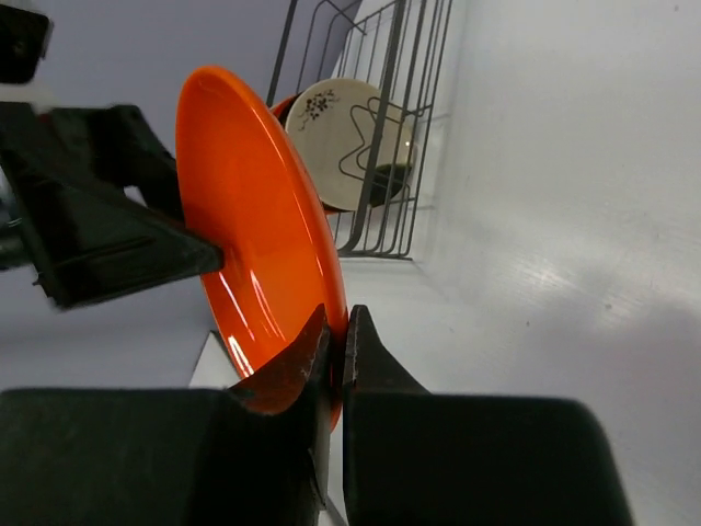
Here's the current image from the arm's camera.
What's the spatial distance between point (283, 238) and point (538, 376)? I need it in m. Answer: About 0.252 m
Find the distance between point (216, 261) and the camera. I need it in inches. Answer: About 8.4 in
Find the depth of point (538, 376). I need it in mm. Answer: About 339 mm
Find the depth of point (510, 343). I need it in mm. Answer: About 363 mm
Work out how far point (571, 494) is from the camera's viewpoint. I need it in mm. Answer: About 29 mm
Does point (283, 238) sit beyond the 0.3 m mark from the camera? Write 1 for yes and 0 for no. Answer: 0
